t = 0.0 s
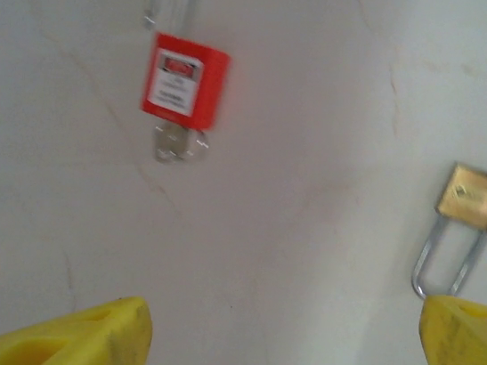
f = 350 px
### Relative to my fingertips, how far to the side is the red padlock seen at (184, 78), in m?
left by 0.054

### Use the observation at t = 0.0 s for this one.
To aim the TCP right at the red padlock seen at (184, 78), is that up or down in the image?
up

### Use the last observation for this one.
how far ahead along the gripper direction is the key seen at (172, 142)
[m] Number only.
0.131

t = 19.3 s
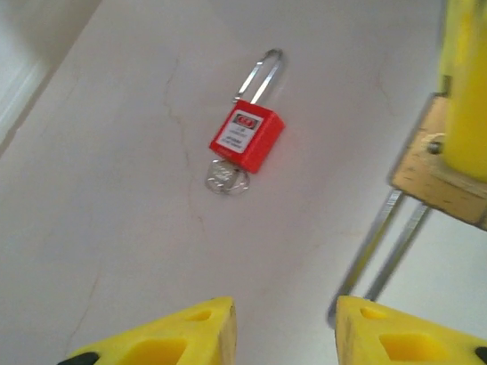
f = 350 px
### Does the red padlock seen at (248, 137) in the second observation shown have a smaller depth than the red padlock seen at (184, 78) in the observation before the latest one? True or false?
False

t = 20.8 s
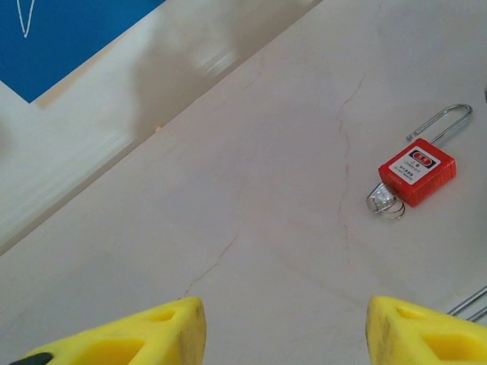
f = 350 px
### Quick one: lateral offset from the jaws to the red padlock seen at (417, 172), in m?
right by 0.104

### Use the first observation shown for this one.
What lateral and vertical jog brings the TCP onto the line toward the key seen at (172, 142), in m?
left by 0.067, then up by 0.004

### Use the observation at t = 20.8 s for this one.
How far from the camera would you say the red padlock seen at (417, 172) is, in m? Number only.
0.270

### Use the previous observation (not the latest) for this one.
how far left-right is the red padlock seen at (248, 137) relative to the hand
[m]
left by 0.024

